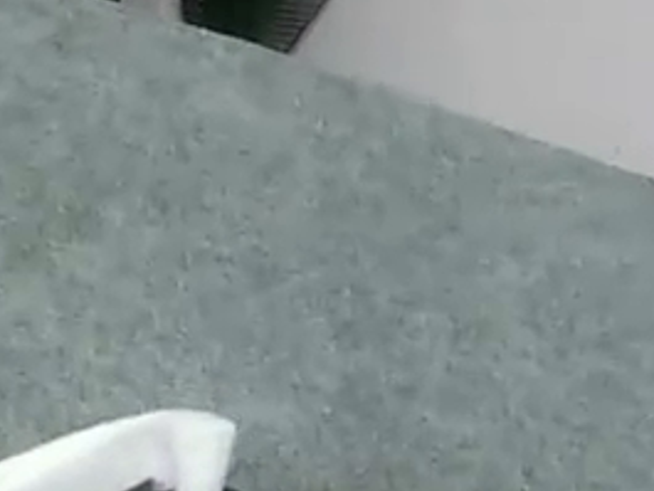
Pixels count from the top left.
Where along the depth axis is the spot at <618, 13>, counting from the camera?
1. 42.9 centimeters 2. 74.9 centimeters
2.
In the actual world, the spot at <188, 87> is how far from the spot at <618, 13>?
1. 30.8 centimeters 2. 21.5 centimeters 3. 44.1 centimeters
3.
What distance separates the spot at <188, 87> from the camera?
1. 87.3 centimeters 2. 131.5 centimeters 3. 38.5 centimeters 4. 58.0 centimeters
3.
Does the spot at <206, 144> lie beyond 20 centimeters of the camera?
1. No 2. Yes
2.
